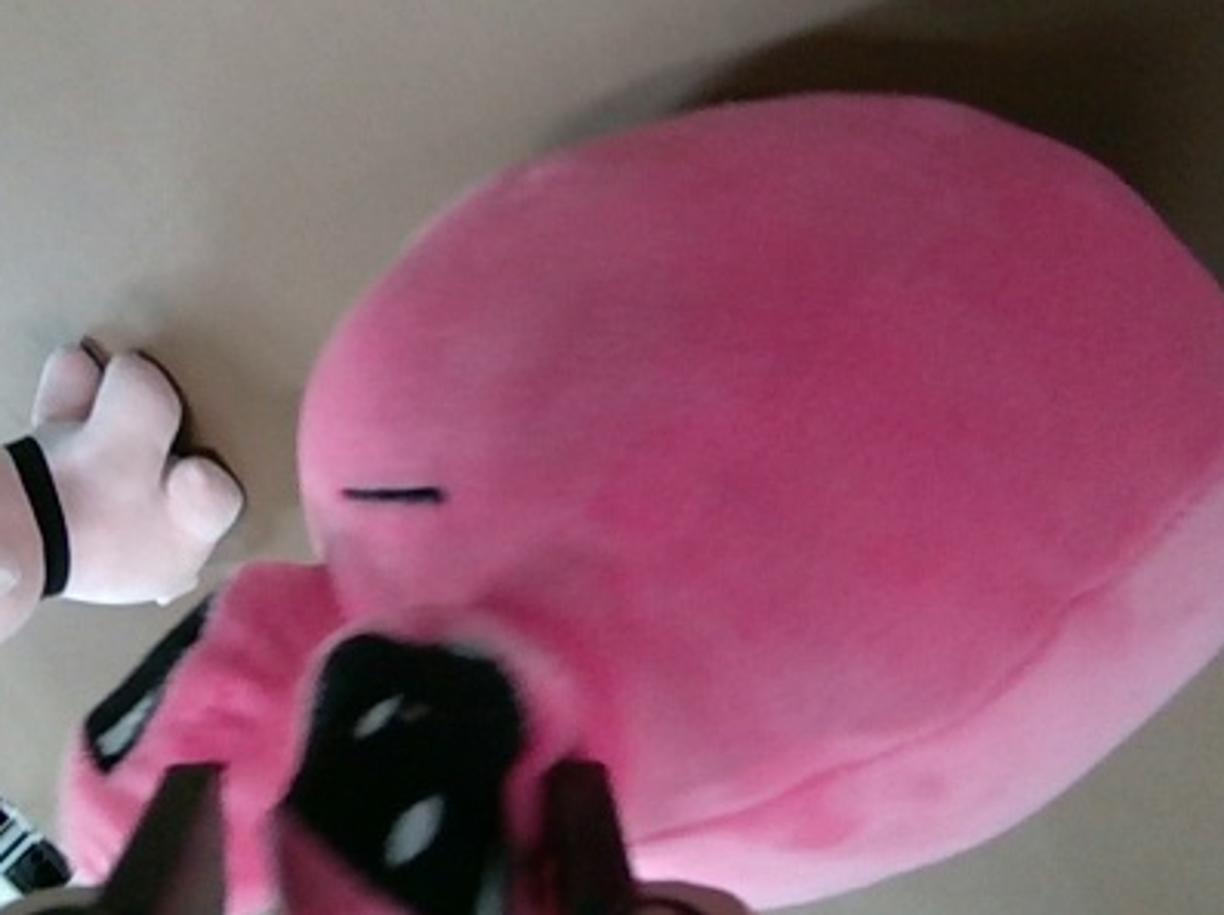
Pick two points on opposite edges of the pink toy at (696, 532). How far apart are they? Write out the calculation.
True size ~ 19.5 cm
Opposite edges: (74, 858), (1199, 270)
Size in pixels = sqrt((1199 - 74)**2 + (858 - 270)**2) = 1269 px
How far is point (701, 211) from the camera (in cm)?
18.8
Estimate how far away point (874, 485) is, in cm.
16.3
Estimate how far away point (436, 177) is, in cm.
34.5
